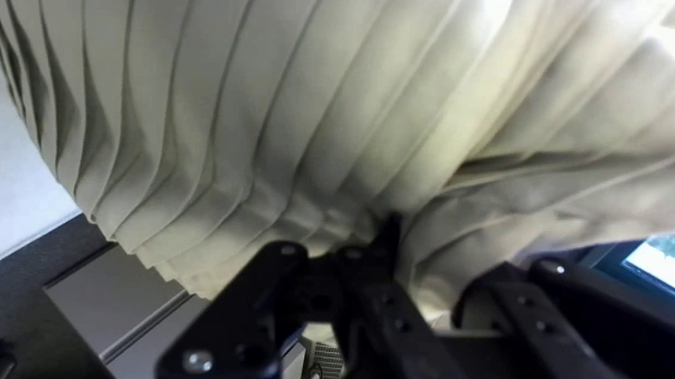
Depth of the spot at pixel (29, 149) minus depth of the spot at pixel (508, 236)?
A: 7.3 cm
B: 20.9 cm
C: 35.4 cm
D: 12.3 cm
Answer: C: 35.4 cm
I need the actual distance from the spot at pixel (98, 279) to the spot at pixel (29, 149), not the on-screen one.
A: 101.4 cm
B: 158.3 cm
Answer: A: 101.4 cm
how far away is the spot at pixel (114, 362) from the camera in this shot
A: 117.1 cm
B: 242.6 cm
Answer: A: 117.1 cm
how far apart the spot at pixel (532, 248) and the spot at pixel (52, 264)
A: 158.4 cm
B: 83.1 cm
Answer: A: 158.4 cm
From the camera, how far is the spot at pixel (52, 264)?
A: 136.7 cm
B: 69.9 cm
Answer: A: 136.7 cm
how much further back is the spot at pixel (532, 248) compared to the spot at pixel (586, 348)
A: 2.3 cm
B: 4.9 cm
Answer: B: 4.9 cm
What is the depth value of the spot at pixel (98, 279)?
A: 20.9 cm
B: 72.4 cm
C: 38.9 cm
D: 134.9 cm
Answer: D: 134.9 cm
